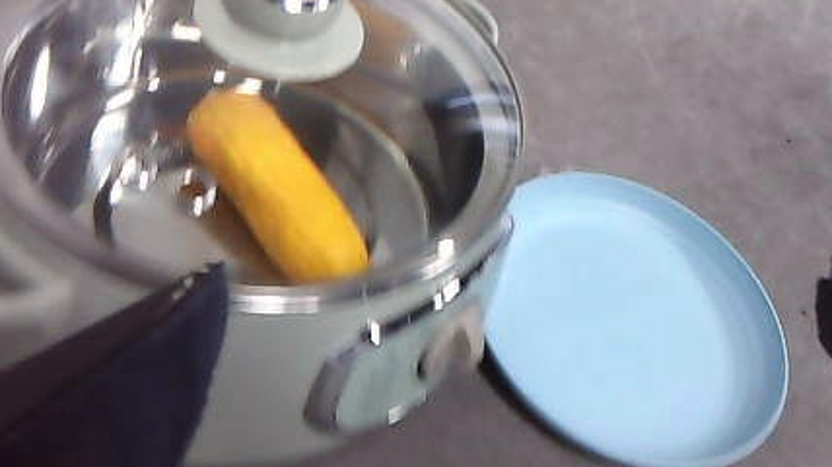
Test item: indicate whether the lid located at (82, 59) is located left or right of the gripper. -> Left.
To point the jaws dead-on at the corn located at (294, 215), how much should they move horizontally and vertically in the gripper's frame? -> Left 10.8 cm / down 11.7 cm.
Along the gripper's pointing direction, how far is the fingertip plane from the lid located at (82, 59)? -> 29.1 cm.
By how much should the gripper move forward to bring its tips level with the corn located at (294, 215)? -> 25.1 cm.
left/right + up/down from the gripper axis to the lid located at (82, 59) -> Left 21.3 cm / down 5.4 cm.
